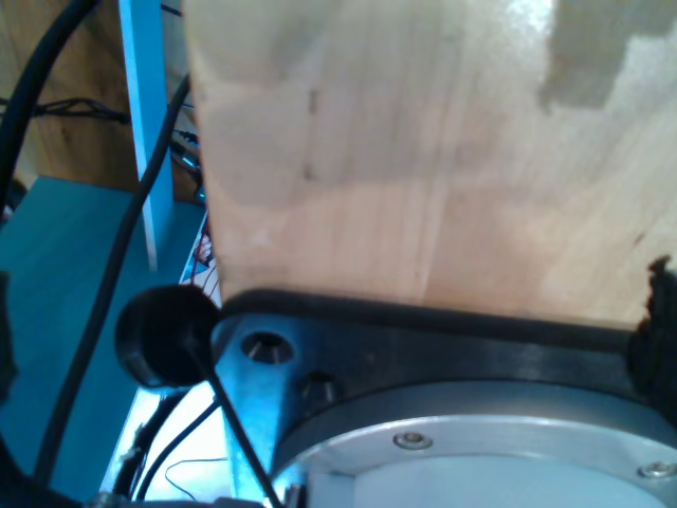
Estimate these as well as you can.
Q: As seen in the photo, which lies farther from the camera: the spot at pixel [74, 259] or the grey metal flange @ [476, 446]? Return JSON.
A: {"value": "spot at pixel [74, 259]"}
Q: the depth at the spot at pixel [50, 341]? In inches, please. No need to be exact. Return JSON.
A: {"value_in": 50}
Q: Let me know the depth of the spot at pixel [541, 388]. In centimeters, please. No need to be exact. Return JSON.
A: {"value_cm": 13}
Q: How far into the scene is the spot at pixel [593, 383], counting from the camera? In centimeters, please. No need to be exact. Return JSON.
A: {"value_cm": 14}
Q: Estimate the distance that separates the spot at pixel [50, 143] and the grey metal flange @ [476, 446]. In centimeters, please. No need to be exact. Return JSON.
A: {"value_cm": 145}
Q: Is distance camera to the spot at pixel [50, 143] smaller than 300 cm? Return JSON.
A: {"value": true}
